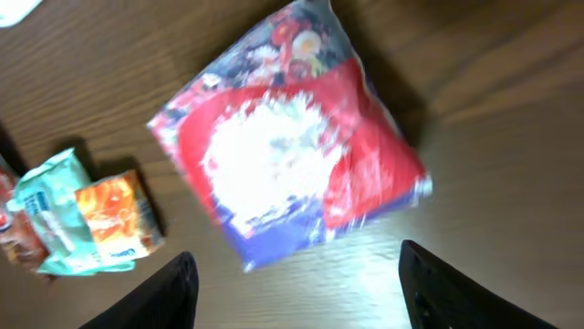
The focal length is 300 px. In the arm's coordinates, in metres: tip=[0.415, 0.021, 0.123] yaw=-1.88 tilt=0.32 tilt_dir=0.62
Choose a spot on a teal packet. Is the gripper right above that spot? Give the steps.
Teal packet: pixel (46, 188)
Where the gripper would land: (335, 169)
Gap right in the picture ≈ -0.247 m
Gap up in the picture ≈ -0.026 m
Picture right, in the arm's axes = (cos(yaw), sin(yaw)) = (cos(-1.88), sin(-1.88)) = (-0.304, -0.953)
Picture up, in the arm's axes = (-sin(yaw), cos(yaw)) = (0.953, -0.304)
Move = gap right × picture right + gap up × picture up = -0.247 × (-0.304, -0.953) + (-0.026) × (0.953, -0.304) = (0.050, 0.243) m
Target = tip + move = (0.415, 0.021) + (0.050, 0.243) = (0.465, 0.264) m
Length of the move = √(0.050² + 0.243²) = 0.248 m
Lined up (within 0.02 m)? 0.248 ≥ 0.02, so no
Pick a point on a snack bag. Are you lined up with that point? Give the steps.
Snack bag: pixel (112, 201)
Where the gripper would land: (335, 169)
Gap right in the picture ≈ -0.182 m
Gap up in the picture ≈ -0.034 m
Picture right, in the arm's axes = (cos(yaw), sin(yaw)) = (cos(-1.88), sin(-1.88)) = (-0.304, -0.953)
Picture up, in the arm's axes = (-sin(yaw), cos(yaw)) = (0.953, -0.304)
Move = gap right × picture right + gap up × picture up = -0.182 × (-0.304, -0.953) + (-0.034) × (0.953, -0.304) = (0.023, 0.184) m
Target = tip + move = (0.415, 0.021) + (0.023, 0.184) = (0.438, 0.205) m
Length of the move = √(0.023² + 0.184²) = 0.185 m
Lined up (within 0.02 m)? 0.185 ≥ 0.02, so no
